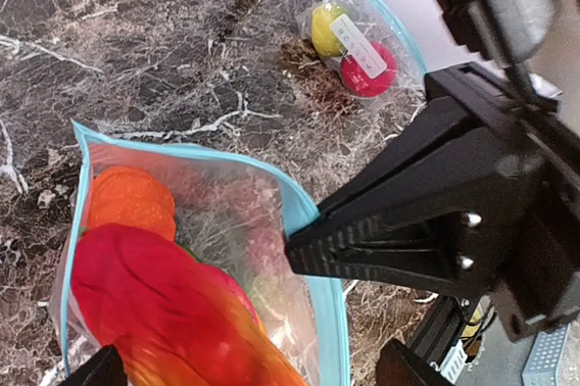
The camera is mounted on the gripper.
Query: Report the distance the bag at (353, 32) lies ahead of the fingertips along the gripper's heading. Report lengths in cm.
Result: Estimated 37.3 cm.
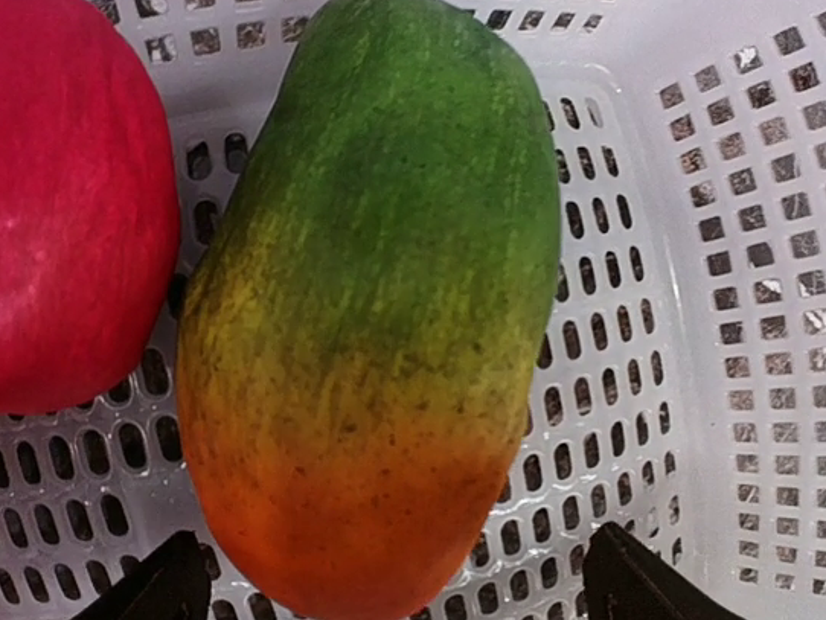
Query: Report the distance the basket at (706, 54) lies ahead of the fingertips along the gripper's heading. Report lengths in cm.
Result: Estimated 7.0 cm.
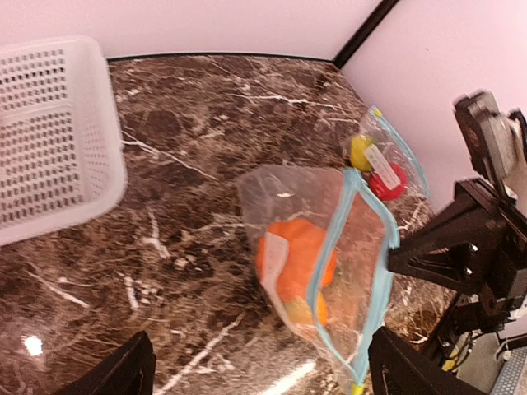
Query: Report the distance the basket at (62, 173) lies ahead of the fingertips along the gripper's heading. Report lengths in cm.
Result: Estimated 22.2 cm.
